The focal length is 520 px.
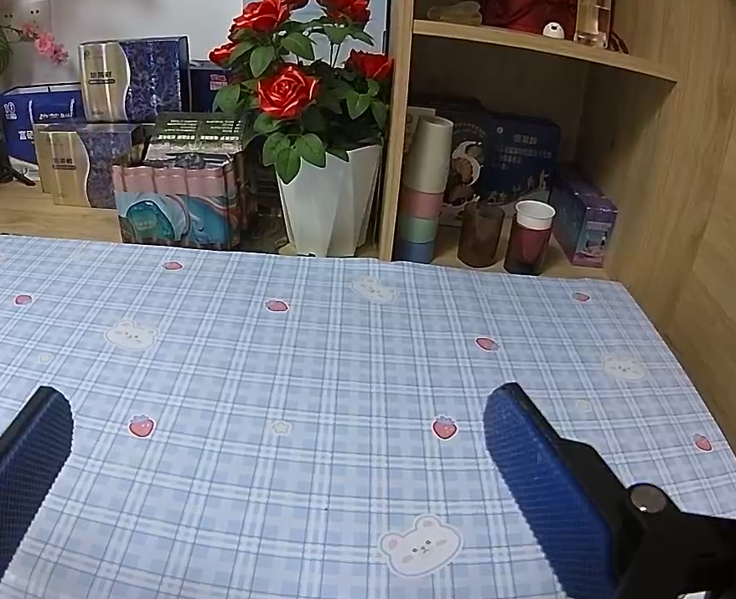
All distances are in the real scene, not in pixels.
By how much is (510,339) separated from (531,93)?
0.572m

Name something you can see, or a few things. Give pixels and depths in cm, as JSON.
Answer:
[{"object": "checked tablecloth", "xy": [279, 382], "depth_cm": 54.4}]

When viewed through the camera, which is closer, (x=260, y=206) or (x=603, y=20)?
(x=603, y=20)

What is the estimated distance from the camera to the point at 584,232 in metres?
0.855

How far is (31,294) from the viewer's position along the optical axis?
0.608m

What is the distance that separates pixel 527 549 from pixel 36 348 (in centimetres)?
56.5

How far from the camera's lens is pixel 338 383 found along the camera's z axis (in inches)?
21.66

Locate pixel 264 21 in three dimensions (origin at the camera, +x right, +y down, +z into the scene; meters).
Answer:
(-0.122, -0.350, 0.576)

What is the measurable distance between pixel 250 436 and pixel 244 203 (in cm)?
46.8

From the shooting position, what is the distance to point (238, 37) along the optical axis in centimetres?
63.3

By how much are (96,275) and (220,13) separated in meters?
0.606

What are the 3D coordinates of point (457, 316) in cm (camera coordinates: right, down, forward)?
(11.9, 2.4, 68.0)

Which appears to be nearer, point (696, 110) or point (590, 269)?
point (696, 110)

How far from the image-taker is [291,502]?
416 mm

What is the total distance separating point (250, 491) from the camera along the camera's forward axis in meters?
0.420

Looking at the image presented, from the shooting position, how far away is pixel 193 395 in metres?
0.506

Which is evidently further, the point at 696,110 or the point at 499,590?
the point at 696,110

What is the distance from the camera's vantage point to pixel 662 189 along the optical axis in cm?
70.5
